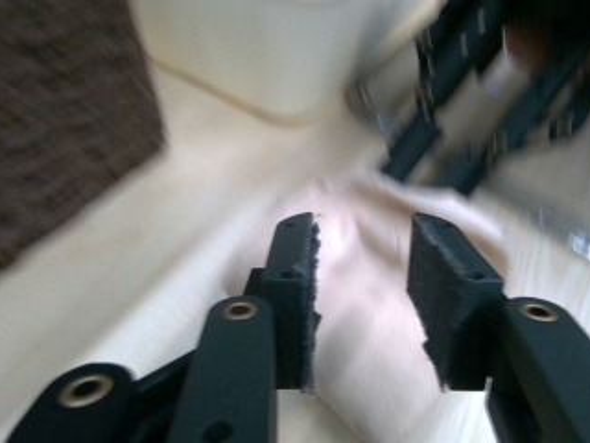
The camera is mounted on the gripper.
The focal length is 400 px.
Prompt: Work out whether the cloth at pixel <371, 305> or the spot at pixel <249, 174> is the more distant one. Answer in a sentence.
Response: When the cloth at pixel <371, 305> and the spot at pixel <249, 174> are compared by camera distance, the farther is the spot at pixel <249, 174>.

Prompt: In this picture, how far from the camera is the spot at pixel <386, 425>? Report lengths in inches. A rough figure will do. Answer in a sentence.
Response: The z-distance from the camera to the spot at pixel <386, 425> is 5 inches.

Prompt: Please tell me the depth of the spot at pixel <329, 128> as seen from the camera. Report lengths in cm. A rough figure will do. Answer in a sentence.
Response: The spot at pixel <329, 128> has a depth from the camera of 22 centimeters.

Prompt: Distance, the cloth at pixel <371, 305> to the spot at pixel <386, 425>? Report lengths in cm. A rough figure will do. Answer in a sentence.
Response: The vector from the cloth at pixel <371, 305> to the spot at pixel <386, 425> has a length of 4 centimeters.

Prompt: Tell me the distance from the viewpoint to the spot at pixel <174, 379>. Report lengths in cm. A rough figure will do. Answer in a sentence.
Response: Looking through the camera, the spot at pixel <174, 379> is about 6 centimeters away.

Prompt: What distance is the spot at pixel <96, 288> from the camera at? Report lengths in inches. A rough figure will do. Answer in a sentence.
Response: The spot at pixel <96, 288> sits 6 inches from the camera.

